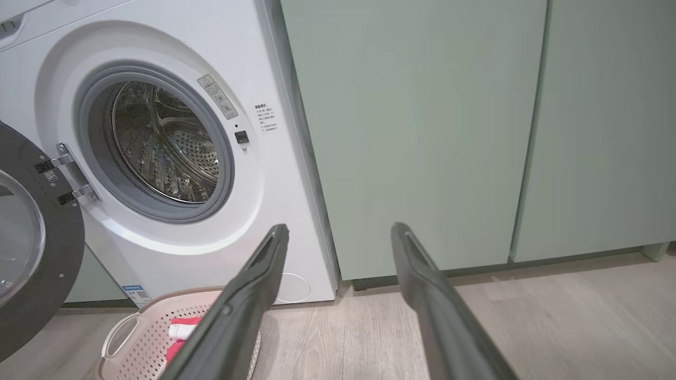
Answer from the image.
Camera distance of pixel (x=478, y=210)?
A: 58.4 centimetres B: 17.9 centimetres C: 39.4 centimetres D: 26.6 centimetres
A

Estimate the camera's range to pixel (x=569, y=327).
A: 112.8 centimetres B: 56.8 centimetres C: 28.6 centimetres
B

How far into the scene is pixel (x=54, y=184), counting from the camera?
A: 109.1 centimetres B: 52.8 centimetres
B

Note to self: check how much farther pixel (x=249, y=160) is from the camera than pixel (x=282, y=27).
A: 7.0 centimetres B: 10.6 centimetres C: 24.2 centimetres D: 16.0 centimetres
B

